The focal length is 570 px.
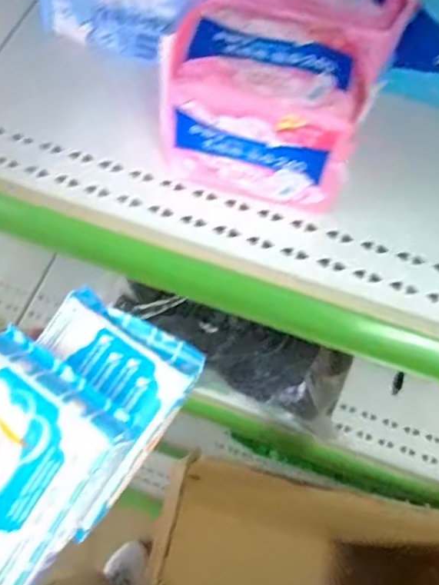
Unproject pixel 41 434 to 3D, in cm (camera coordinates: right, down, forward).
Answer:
(-8.6, 6.9, 26.8)

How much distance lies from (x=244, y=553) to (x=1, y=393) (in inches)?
32.58

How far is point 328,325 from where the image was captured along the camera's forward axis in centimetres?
40.7

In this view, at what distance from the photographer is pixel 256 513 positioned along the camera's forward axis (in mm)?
1016

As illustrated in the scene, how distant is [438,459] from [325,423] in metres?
0.138

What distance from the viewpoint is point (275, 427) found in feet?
2.155

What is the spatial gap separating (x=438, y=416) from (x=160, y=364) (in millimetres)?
486

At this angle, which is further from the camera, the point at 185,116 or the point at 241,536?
the point at 241,536

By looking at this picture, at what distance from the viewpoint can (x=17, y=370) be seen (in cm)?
27.9

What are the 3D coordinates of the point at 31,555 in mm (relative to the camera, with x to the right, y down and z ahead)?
(-91, 127, 266)

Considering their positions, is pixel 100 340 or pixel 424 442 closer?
pixel 100 340

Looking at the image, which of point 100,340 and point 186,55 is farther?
point 186,55

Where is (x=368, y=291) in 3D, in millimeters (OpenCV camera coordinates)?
(100, 0, 398)

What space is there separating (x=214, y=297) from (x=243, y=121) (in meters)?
0.125

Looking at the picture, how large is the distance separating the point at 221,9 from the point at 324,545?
2.753 feet

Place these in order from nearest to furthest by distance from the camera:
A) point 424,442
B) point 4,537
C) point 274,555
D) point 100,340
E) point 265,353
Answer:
point 4,537
point 100,340
point 265,353
point 424,442
point 274,555

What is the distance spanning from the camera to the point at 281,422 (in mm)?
645

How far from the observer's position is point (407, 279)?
0.403 m

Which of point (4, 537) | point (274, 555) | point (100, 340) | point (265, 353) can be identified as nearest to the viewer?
point (4, 537)

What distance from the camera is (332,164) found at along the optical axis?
0.375 m

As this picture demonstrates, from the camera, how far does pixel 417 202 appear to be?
497 mm

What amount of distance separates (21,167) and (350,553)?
794 millimetres

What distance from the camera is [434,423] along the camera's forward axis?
0.692m
